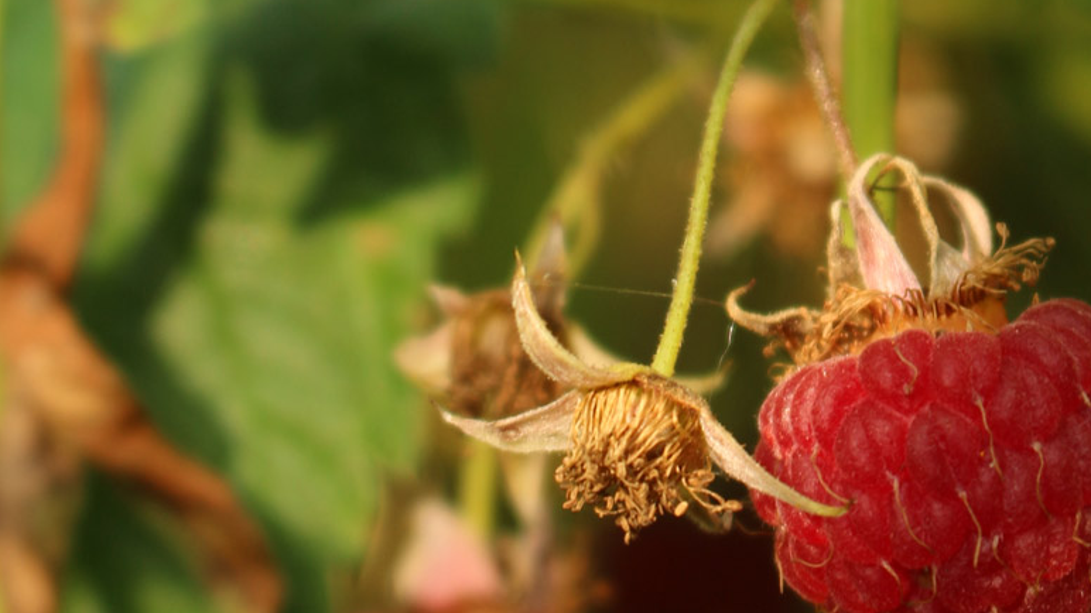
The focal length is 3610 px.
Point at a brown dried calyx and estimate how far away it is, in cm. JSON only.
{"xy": [621, 430], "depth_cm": 15.3}
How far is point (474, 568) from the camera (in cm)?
20.9
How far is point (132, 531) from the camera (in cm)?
22.1
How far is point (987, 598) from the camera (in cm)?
15.6
